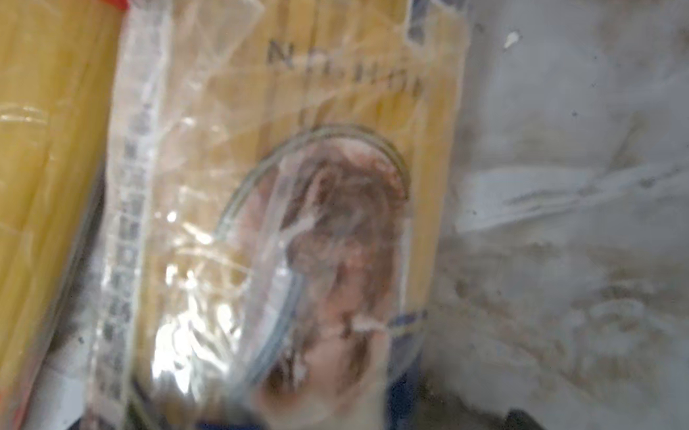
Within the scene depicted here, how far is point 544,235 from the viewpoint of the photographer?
0.102 meters

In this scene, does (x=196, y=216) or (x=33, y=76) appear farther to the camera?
(x=33, y=76)

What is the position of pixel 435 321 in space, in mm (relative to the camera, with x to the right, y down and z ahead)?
(20, 22, 104)

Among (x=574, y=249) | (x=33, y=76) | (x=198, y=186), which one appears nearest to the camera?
(x=198, y=186)

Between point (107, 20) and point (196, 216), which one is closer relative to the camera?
point (196, 216)

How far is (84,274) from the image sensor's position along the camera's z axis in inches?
4.27

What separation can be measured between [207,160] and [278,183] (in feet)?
0.033

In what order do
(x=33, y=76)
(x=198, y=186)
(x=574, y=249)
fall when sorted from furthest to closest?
(x=574, y=249), (x=33, y=76), (x=198, y=186)

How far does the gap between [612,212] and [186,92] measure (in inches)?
3.57

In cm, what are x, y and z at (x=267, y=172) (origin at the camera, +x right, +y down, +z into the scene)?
(-1.1, -0.6, 6.1)

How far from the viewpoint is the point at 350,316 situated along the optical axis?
67 millimetres

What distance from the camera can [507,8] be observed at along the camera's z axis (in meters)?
0.099

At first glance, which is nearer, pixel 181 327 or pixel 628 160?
pixel 181 327

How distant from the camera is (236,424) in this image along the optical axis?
6.2 centimetres

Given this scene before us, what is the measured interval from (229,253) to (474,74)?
2.71 inches

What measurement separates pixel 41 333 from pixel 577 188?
4.98 inches

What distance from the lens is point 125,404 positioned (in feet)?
0.204

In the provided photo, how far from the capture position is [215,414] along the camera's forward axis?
0.062 metres

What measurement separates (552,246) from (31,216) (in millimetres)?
112

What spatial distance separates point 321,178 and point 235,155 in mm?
13

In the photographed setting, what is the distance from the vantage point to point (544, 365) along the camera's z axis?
0.340 feet

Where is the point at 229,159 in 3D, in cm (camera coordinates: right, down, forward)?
(-1.6, -0.7, 5.9)

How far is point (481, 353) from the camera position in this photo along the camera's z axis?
0.104m
